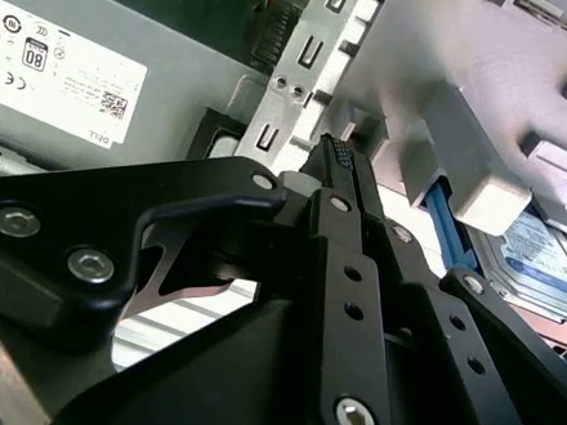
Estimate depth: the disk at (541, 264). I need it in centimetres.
30.3cm.
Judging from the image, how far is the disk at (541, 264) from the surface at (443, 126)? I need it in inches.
4.1in.
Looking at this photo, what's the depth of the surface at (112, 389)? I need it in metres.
0.063m.
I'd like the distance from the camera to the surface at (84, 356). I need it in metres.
0.074m.
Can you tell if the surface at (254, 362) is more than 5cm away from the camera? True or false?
True.
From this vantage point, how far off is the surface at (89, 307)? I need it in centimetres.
7.0cm.
